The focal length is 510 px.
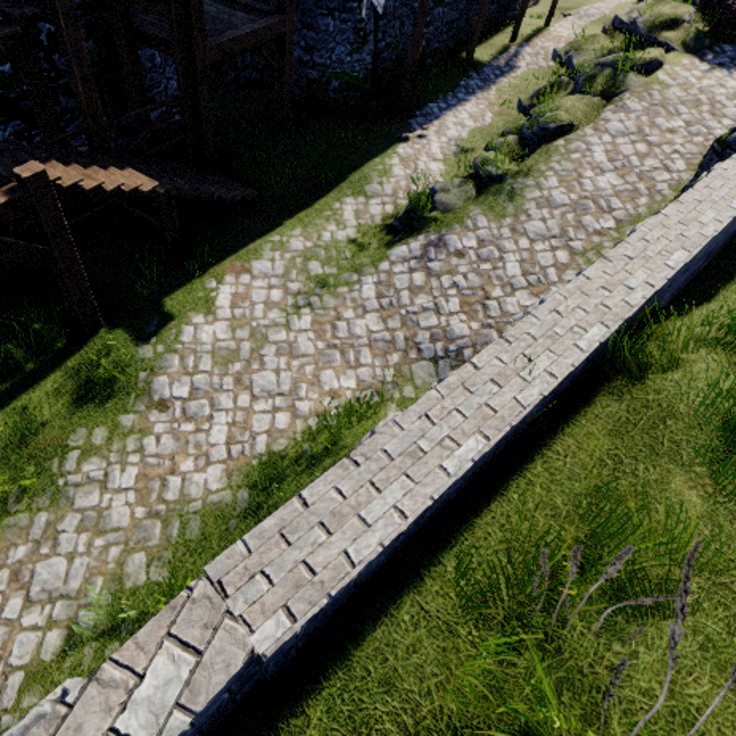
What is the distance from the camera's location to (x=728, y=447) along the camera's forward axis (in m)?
3.45

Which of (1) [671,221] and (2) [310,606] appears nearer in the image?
(2) [310,606]

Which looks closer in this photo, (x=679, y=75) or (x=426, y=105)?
(x=679, y=75)

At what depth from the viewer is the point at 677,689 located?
2.59 metres

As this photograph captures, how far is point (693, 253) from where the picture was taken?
4718 mm

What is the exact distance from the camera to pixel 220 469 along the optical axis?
7.53 metres

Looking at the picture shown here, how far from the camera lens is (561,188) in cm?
1096

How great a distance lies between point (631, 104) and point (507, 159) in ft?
11.7

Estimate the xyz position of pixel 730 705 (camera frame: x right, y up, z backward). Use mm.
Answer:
(1590, -1472, -2572)

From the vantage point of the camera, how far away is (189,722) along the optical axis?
2192 millimetres

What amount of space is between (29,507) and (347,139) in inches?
457

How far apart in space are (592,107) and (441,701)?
44.9ft

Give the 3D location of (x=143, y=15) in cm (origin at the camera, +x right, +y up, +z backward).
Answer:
(-512, 806, -1045)

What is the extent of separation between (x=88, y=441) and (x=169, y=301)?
2.90 m

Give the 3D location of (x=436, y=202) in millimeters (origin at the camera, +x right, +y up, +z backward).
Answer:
(1486, 3719, -11144)

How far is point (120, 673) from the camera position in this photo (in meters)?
2.24

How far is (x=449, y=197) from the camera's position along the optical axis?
36.4 feet

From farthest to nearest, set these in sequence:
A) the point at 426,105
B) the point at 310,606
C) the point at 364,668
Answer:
the point at 426,105
the point at 364,668
the point at 310,606

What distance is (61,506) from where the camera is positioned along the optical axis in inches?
277

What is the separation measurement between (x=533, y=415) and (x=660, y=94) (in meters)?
12.9

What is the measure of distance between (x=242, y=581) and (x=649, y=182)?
39.0ft

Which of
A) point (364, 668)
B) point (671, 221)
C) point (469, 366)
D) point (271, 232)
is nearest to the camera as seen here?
point (364, 668)

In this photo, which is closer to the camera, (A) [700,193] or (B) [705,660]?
(B) [705,660]
